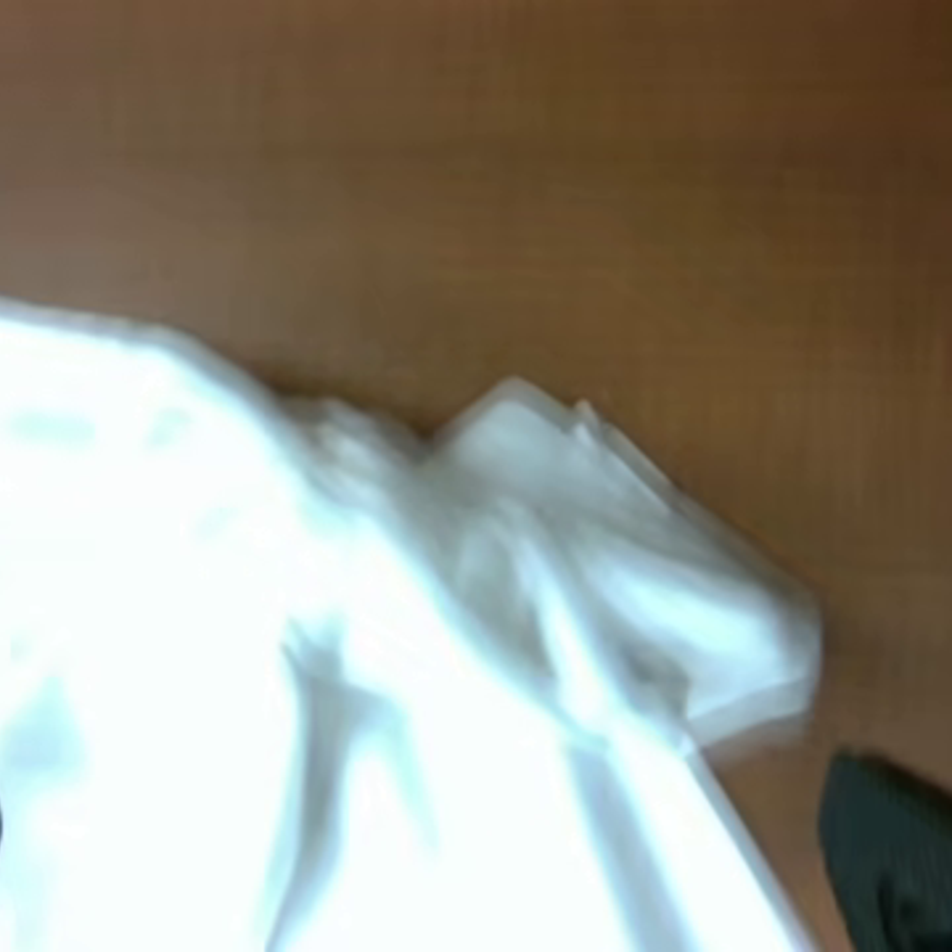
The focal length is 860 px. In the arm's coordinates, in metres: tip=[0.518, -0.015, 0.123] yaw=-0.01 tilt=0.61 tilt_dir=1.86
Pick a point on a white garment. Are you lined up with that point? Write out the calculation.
White garment: pixel (342, 662)
Going straight down, the gripper lands at: (523, 691)
Gap right in the image ≈ -0.048 m
Gap up in the image ≈ 0.006 m
Image right, in the arm's axes = (cos(yaw), sin(yaw)) = (cos(-0.01), sin(-0.01)) = (1.000, -0.010)
Image up, in the arm's axes = (-sin(yaw), cos(yaw)) = (0.010, 1.000)
Move = gap right × image right + gap up × image up = -0.048 × (1.000, -0.010) + 0.006 × (0.010, 1.000) = (-0.048, 0.006) m
Target = tip + move = (0.518, -0.015) + (-0.048, 0.006) = (0.470, -0.009) m
Length of the move = √((-0.048)² + 0.006²) = 0.048 m
Lined up (within 0.02 m)? 0.048 ≥ 0.02, so no
